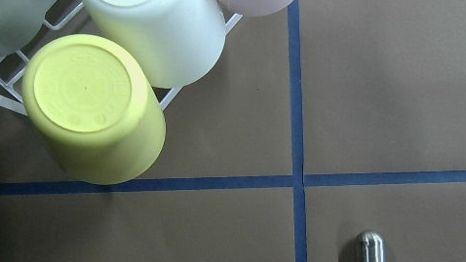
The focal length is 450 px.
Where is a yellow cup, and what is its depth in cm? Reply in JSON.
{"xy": [92, 103], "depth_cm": 21.9}
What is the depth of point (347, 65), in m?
0.383
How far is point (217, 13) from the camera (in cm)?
28.1
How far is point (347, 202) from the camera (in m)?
0.378
